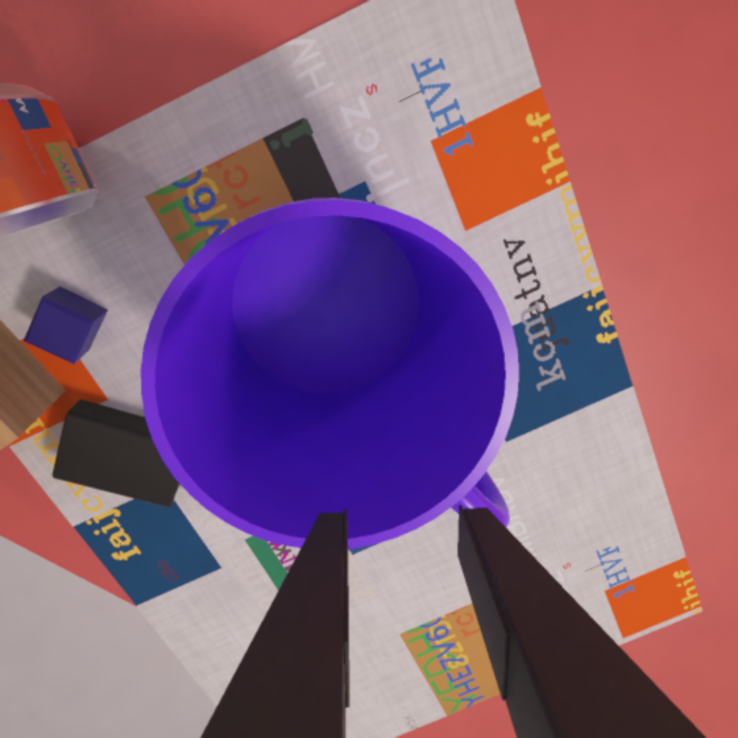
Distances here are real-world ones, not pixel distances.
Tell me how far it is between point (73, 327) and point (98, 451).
Approximately 0.051 m.
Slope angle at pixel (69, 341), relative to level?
Approximately 0°.
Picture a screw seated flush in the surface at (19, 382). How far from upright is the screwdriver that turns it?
Approximately 90°.
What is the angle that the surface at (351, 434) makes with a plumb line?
Approximately 6°.
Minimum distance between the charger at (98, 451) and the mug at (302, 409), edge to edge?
Approximately 0.035 m.
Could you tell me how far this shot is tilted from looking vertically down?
Approximately 21°.
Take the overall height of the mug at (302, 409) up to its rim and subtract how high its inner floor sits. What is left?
Approximately 0.087 m.
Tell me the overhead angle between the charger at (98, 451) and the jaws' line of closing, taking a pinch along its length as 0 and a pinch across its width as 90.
Approximately 21°.
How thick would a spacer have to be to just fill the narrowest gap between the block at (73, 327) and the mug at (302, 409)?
Approximately 0.042 m.
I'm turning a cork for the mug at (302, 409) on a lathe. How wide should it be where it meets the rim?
Approximately 0.089 m.
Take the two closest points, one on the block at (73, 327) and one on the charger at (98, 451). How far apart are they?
Approximately 0.021 m.
